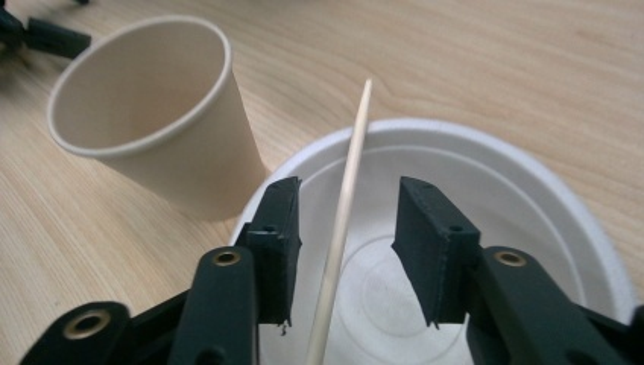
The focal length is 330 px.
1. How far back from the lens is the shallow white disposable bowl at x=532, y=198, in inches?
4.9
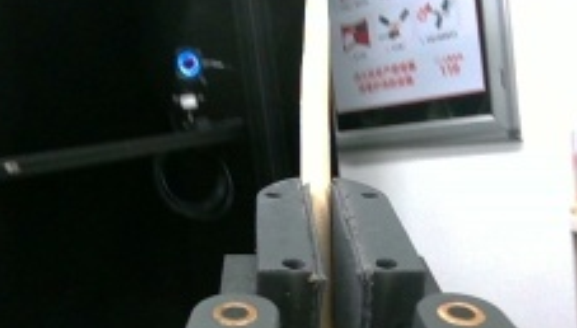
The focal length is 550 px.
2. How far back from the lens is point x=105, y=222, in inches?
55.0
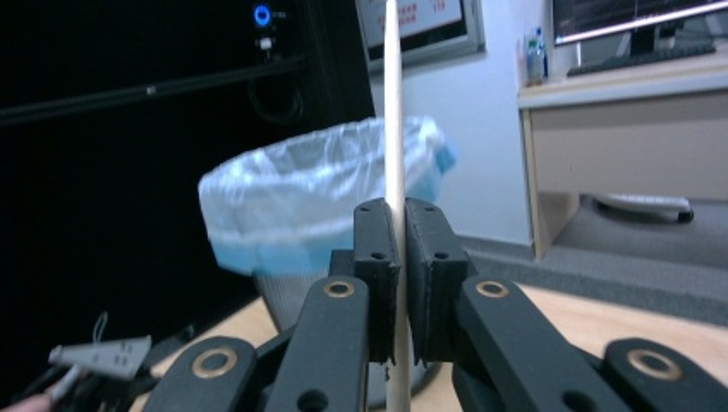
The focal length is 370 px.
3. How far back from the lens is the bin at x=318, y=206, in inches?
10.7
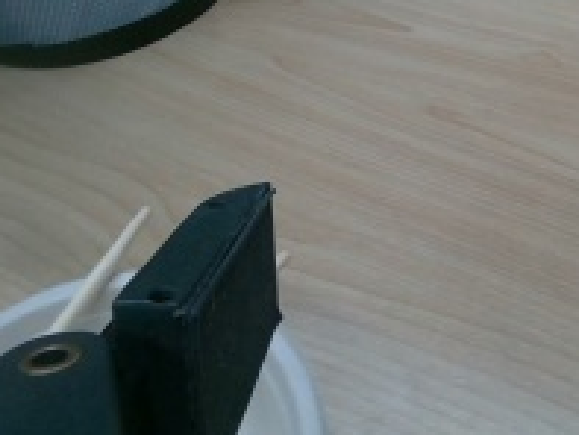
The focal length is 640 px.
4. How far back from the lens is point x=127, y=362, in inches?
2.9
